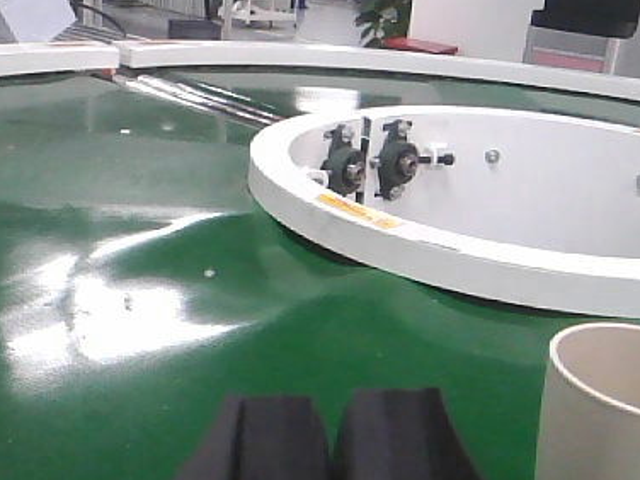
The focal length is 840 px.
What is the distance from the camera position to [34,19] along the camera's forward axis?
5.441 feet

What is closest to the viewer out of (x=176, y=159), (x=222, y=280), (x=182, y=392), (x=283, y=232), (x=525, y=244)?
(x=182, y=392)

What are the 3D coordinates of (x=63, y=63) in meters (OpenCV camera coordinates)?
(-0.384, -0.265, 1.268)

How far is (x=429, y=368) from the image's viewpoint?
1.675 feet

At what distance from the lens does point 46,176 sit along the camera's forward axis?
796mm

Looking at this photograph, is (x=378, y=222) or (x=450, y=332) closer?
(x=450, y=332)

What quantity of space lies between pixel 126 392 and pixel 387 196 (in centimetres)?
66.6

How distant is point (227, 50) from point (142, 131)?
1.753 feet

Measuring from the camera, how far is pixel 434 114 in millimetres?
1094

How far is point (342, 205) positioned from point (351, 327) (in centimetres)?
14.4

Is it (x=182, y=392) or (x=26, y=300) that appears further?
(x=26, y=300)

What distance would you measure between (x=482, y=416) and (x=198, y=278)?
0.240 metres

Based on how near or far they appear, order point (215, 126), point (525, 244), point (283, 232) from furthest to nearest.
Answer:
point (525, 244) → point (215, 126) → point (283, 232)

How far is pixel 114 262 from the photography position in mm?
617

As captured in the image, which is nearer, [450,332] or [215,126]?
[450,332]

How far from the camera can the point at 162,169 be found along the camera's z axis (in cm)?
85.2

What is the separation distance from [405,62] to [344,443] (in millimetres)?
1563

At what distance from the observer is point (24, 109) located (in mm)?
1033

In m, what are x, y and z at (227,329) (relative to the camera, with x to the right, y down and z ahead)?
(-0.059, 0.057, 0.537)

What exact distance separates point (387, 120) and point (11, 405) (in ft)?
2.305

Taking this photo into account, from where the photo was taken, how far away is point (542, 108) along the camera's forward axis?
141.4 cm

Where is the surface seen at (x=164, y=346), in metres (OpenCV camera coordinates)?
(-0.093, 0.064, 0.506)

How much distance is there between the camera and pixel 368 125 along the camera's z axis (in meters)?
1.029
